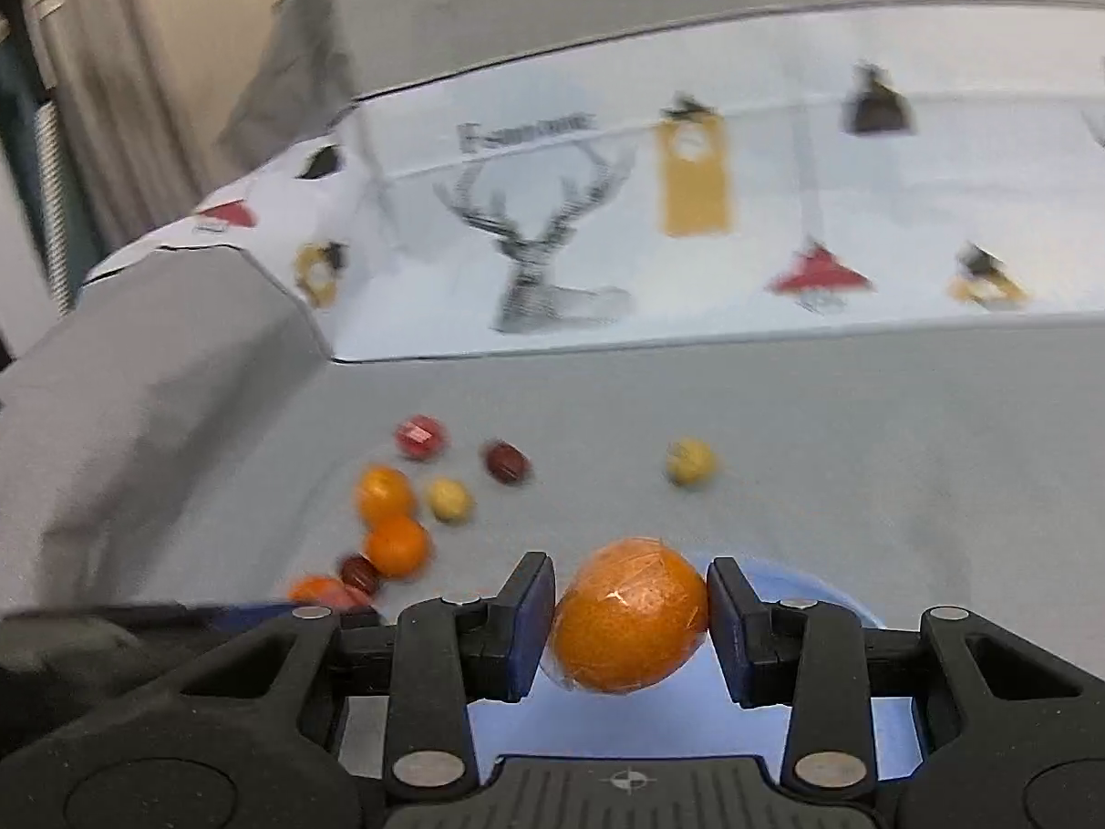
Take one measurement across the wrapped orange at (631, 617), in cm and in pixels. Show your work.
Physical size ≈ 3.6 cm
Opposite edges: (581, 688), (678, 552)
Apparent size = √((678 - 581)² + (688 - 552)²) = 167 px
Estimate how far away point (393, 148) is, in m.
0.621
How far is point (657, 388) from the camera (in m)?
0.469
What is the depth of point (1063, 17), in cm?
44.1
